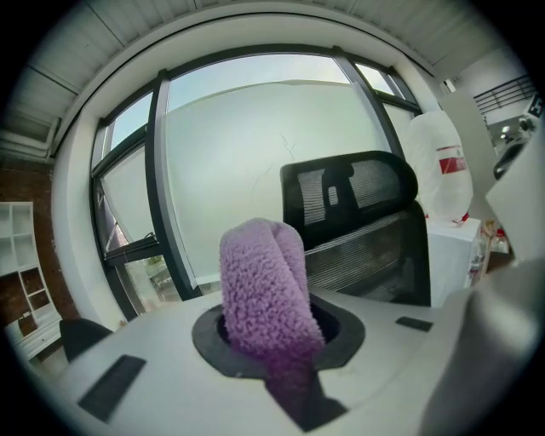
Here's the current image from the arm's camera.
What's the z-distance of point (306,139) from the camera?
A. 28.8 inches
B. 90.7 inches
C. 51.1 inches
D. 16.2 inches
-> A.
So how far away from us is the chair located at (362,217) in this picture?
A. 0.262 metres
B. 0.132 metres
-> A.
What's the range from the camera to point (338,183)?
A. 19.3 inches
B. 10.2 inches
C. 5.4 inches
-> B.
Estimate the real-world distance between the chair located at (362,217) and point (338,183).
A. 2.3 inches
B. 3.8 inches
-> B.
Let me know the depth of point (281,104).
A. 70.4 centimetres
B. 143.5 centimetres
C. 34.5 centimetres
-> A.
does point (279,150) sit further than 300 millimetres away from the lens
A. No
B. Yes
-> B.
